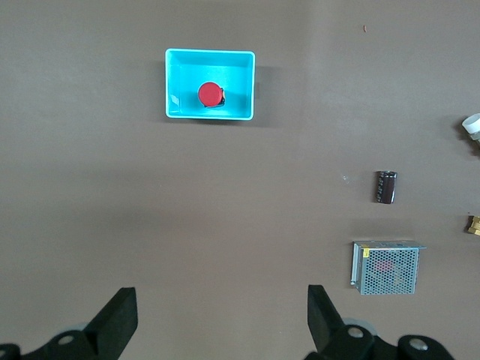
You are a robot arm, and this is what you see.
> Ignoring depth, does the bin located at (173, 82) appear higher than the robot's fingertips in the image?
Yes.
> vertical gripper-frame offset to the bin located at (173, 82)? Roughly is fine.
Move 0.20 m up.
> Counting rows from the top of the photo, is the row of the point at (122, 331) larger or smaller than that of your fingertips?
The row number is larger for the point at (122, 331).
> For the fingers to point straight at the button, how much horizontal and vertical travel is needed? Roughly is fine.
Jog 0.04 m to the left and 0.18 m up.
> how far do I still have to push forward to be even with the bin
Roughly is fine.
The bin is 0.35 m ahead.
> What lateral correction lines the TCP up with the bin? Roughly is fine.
Probably 0.11 m to the left.
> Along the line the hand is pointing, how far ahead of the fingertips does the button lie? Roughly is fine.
The button: 0.32 m.
